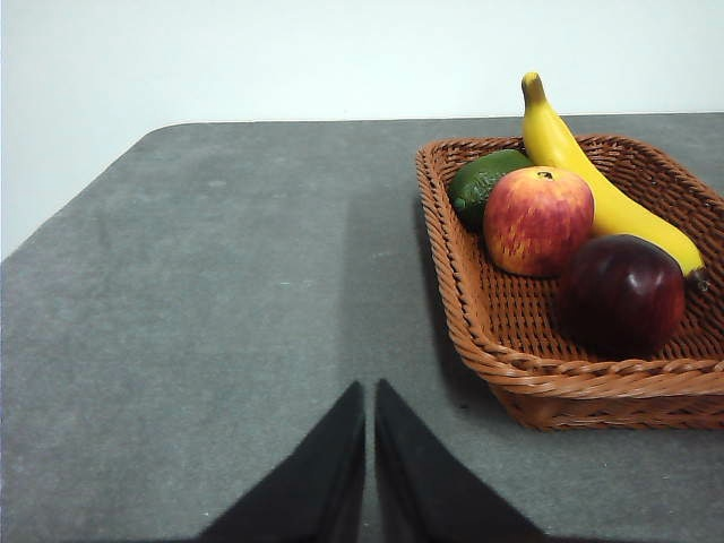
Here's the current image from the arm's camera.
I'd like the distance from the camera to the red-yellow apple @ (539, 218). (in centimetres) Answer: The red-yellow apple @ (539, 218) sits about 31.7cm away.
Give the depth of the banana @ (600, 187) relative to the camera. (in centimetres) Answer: About 37.1cm from the camera.
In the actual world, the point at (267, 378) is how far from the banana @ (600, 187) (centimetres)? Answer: They're about 26.6cm apart.
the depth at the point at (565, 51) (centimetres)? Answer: 66.1cm.
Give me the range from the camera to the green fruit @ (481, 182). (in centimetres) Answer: Around 38.3cm.
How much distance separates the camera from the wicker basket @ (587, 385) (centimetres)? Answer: Maybe 20.4cm.
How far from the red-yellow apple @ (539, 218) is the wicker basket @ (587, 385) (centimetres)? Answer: About 13.9cm.
